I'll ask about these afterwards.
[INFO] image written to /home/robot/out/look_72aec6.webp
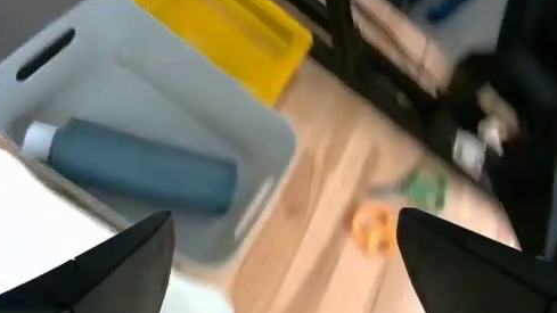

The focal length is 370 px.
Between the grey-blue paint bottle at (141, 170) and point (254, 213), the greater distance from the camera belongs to point (254, 213).
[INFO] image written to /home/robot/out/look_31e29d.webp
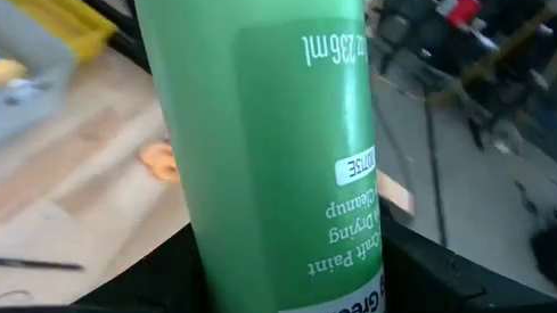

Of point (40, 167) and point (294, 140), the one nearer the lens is point (294, 140).
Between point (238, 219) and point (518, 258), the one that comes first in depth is point (238, 219).
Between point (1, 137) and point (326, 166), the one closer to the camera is point (326, 166).
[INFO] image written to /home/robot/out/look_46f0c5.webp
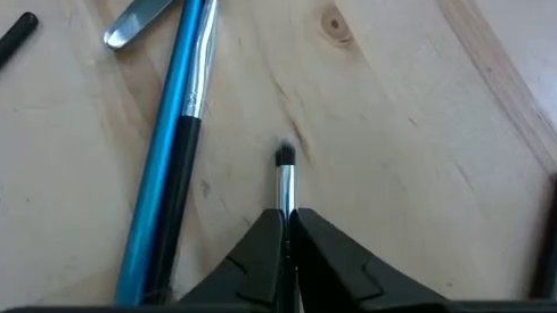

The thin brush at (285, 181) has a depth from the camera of 10.6 cm.
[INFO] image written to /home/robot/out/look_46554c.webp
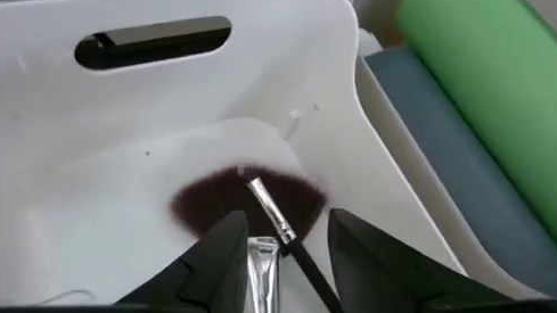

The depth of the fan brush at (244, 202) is 16.8 cm.
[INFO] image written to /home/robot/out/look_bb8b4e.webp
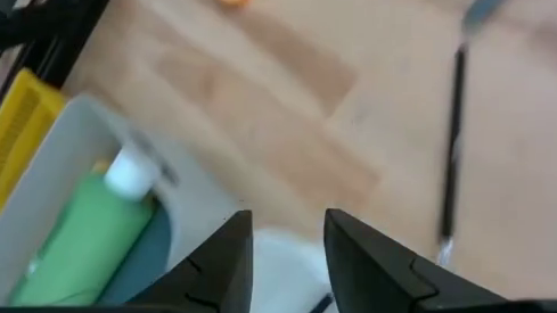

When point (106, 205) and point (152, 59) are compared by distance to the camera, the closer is point (106, 205).
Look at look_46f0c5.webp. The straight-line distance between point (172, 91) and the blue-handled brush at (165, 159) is 2.0 cm.
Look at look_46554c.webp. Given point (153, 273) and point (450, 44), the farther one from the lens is point (450, 44).
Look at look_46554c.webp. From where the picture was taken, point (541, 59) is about 15.7 cm away.
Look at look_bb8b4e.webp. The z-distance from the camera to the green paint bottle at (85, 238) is 20.9 cm.
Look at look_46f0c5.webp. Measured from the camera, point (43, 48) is 11.3 cm away.
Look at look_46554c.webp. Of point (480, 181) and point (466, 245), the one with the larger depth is point (480, 181).
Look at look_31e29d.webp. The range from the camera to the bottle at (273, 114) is 6.5 cm.
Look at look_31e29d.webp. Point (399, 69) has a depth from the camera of 393.9 cm.
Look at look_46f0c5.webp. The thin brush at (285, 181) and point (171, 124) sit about 3.7 cm from each other.
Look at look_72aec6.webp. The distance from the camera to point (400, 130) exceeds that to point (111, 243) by 40.1 cm.
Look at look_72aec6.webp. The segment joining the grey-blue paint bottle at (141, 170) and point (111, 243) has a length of 19.8 cm.
